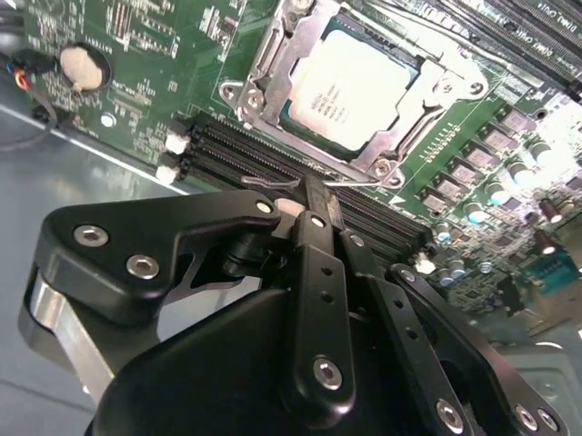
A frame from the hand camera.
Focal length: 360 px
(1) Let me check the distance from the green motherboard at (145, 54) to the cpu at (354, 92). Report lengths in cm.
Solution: ~9.8cm
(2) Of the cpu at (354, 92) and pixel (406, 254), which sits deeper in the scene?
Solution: Pixel (406, 254)
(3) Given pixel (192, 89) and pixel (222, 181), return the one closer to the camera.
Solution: Pixel (192, 89)
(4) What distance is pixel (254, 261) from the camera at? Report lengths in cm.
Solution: ~10.9cm
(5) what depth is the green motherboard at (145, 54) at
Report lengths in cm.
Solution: ~16.6cm
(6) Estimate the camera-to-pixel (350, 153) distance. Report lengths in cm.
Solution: ~17.8cm
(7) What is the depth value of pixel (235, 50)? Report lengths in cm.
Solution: ~15.9cm
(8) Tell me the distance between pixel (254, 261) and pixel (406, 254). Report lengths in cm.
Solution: ~12.9cm
